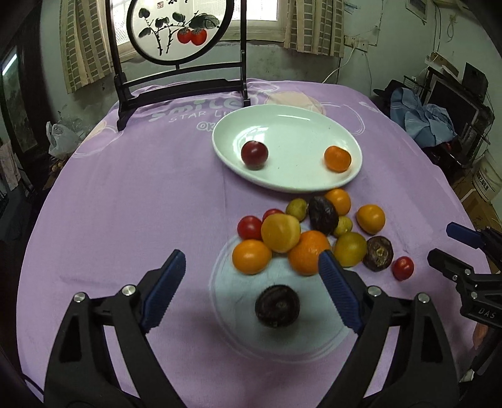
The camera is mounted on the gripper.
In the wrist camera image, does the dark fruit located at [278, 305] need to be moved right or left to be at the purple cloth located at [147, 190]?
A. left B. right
A
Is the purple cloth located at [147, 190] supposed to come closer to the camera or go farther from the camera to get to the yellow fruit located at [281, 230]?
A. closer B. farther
A
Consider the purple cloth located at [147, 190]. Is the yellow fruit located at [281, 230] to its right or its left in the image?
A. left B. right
B
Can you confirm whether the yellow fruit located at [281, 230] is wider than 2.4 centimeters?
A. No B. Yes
B
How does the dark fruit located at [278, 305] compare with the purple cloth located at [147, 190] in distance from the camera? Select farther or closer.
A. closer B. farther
A
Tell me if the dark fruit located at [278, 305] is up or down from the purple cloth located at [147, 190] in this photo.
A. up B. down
B
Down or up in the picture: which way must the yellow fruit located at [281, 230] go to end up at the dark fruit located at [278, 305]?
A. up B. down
B
